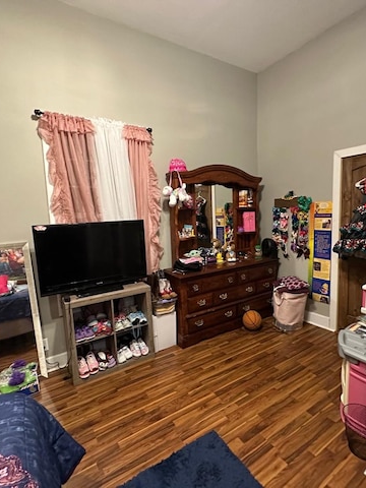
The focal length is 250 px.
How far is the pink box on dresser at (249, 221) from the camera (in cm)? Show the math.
Opposite edges: (248, 211), (249, 232)
Real size parallel to the image plane ≈ 28.8 cm
Apparent size = √((249 - 248)² + (232 - 211)²) = 21 px
Depth = focal length × real size / apparent size = 250 × 28.8 / 21 = 342.9 cm
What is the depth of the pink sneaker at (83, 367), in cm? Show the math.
Opposite edges: (82, 356), (85, 378)
Real size parallel to the image plane ≈ 19.6 cm
Apparent size = √((85 - 82)² + (378 - 356)²) = 22 px
Depth = focal length × real size / apparent size = 250 × 19.6 / 22 = 222.7 cm
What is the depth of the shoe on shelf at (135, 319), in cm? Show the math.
Opposite edges: (127, 318), (146, 318)
Real size parallel to the image plane ≈ 19.1 cm
Apparent size = 146 - 127 = 19 px
Depth = focal length × real size / apparent size = 250 × 19.1 / 19 = 251.3 cm
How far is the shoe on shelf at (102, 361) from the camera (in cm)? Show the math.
Opposite edges: (100, 351), (104, 370)
Real size parallel to the image plane ≈ 18.4 cm
Apparent size = √((104 - 100)² + (370 - 351)²) = 19 px
Depth = focal length × real size / apparent size = 250 × 18.4 / 19 = 242.1 cm
